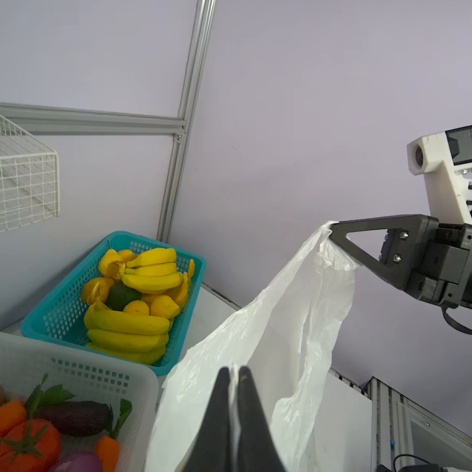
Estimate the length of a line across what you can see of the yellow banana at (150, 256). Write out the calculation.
Physical size ≈ 10.8 cm
Edges: (133, 259), (176, 253)
Size in the image = √((176 - 133)² + (259 - 253)²) = 43 px
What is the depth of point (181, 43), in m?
0.62
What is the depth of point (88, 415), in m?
0.40
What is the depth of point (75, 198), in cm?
55.9
